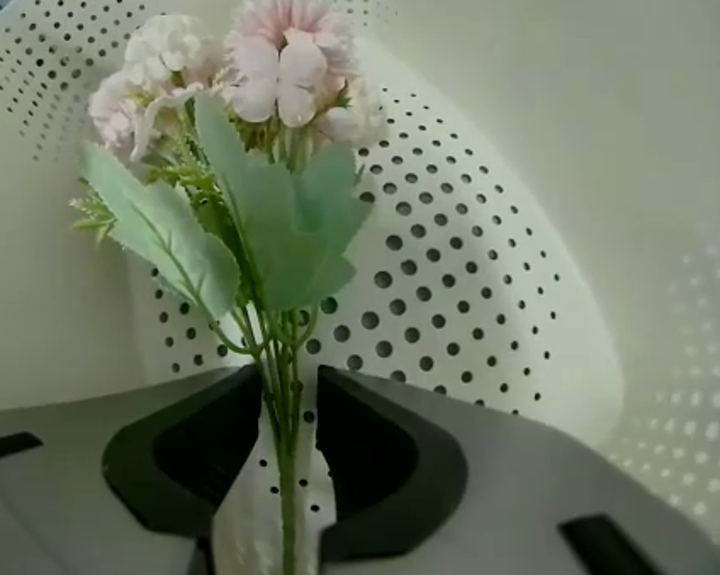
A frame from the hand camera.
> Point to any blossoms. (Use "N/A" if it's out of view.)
(257, 77)
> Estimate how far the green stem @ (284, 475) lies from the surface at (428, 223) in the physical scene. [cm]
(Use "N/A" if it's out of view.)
15 centimetres.
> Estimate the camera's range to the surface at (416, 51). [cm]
13 centimetres.
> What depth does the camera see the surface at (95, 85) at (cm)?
8 centimetres.
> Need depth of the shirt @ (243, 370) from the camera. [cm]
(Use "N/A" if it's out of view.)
N/A
